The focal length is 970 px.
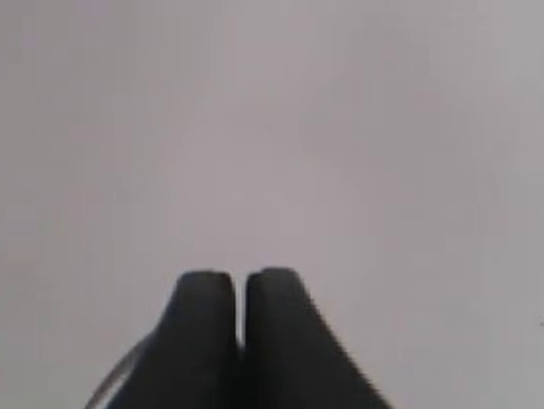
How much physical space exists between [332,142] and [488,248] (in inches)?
4.11

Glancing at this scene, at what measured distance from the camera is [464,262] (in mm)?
555

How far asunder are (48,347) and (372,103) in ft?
0.96

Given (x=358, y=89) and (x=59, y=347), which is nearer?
(x=358, y=89)

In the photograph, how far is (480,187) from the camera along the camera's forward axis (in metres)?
0.54

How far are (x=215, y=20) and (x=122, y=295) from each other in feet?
0.64

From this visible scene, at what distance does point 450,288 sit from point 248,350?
0.47 meters

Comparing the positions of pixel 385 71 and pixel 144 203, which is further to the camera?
pixel 144 203

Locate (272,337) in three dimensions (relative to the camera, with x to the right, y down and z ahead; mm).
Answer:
(0, 13, 100)

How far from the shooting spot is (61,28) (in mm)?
634

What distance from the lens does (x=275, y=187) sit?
23.29 inches

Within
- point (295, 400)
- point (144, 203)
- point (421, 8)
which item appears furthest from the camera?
point (144, 203)

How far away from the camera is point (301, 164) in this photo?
582mm

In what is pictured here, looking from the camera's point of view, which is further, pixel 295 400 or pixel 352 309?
pixel 352 309

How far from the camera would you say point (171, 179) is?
0.62 meters

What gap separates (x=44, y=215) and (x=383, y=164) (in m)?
0.25

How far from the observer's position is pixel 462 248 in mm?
554

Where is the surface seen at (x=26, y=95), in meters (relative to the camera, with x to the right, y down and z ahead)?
(-0.169, -0.074, 0.655)

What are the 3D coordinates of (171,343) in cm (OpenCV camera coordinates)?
(-1.0, 1.4, 9.9)

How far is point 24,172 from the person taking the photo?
0.67m

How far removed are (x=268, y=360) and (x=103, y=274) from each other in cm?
57.1

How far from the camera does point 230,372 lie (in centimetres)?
10.0

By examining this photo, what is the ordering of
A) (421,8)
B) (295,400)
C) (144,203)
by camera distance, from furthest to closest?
(144,203)
(421,8)
(295,400)
